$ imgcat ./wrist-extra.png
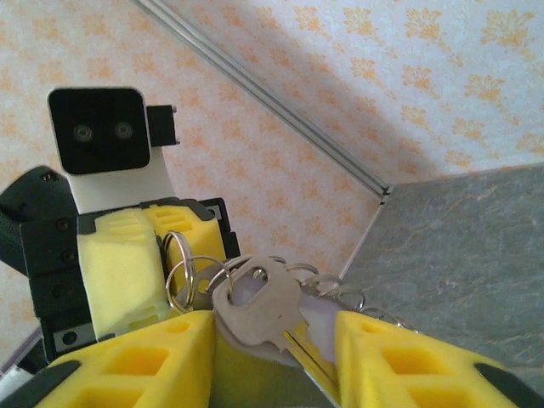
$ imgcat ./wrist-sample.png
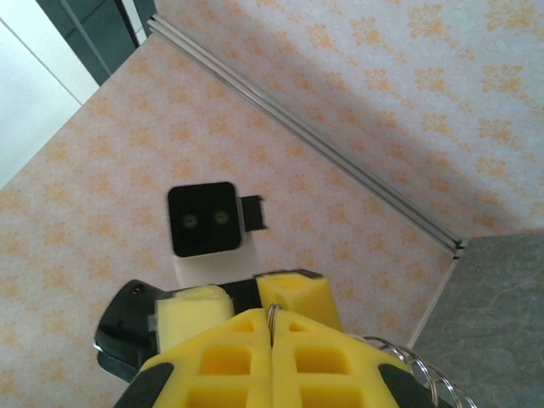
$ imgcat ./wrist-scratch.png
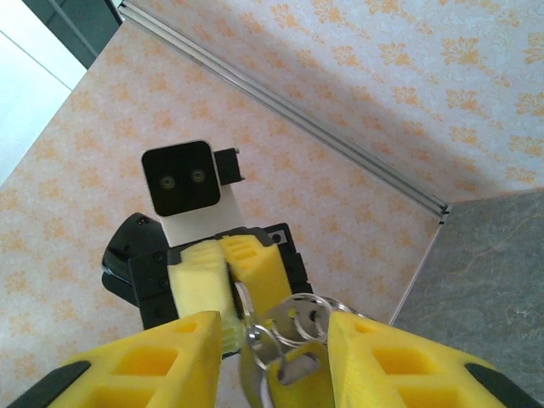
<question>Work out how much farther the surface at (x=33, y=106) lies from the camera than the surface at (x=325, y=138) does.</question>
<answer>1393mm</answer>
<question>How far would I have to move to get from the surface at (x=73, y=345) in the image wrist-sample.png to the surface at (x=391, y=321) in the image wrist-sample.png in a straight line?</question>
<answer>715mm</answer>
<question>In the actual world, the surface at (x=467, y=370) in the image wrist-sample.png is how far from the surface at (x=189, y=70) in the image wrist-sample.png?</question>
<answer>862mm</answer>
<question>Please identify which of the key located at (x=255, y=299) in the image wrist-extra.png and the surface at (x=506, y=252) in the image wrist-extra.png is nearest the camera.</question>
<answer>the key located at (x=255, y=299) in the image wrist-extra.png</answer>
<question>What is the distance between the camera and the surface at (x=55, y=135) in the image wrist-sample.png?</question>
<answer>762mm</answer>
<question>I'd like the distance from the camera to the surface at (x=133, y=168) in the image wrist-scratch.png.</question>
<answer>798mm</answer>
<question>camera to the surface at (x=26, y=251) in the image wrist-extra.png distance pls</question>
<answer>145mm</answer>
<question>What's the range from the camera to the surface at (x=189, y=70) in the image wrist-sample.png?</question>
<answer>836mm</answer>
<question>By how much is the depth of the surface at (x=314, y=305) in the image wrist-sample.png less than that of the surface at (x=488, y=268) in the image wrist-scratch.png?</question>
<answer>458mm</answer>
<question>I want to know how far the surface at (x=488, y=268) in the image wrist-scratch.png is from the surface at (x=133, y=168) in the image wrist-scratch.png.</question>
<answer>774mm</answer>
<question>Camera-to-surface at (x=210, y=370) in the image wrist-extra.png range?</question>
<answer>88mm</answer>
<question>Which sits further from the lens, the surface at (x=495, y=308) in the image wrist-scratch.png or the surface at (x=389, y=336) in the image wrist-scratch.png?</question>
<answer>the surface at (x=495, y=308) in the image wrist-scratch.png</answer>
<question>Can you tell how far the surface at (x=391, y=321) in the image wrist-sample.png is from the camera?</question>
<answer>802mm</answer>
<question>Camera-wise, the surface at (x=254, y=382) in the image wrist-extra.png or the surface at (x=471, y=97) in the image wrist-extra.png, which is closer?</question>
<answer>the surface at (x=254, y=382) in the image wrist-extra.png</answer>
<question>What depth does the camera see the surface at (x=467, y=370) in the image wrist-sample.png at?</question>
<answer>547mm</answer>
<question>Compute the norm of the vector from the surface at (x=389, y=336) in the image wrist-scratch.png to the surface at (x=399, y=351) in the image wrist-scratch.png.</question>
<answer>4mm</answer>
